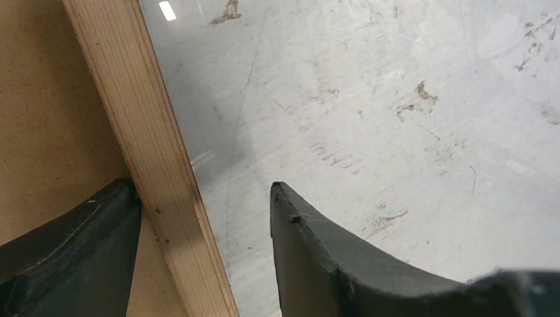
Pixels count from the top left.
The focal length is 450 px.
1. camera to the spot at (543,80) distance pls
approximately 228mm
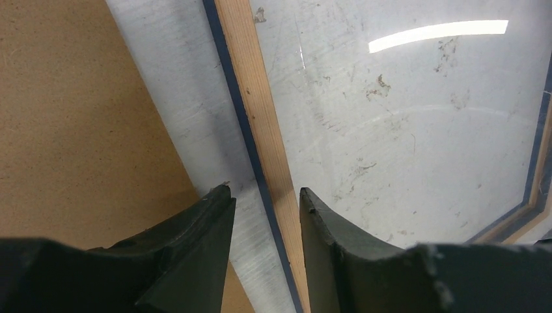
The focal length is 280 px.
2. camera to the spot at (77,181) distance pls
approximately 126mm
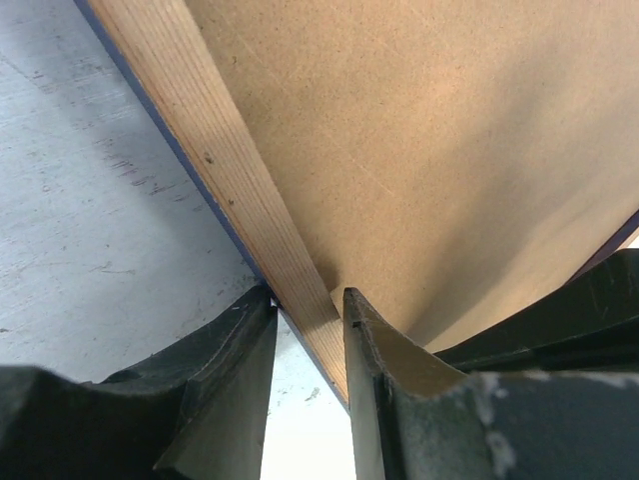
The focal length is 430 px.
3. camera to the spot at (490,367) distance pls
approximately 174mm
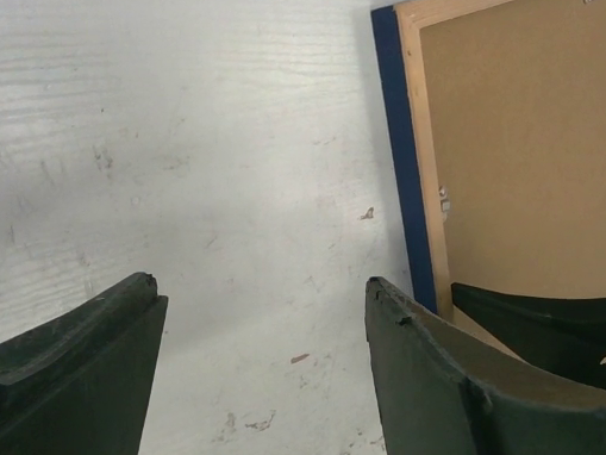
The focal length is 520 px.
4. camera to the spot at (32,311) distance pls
approximately 204mm
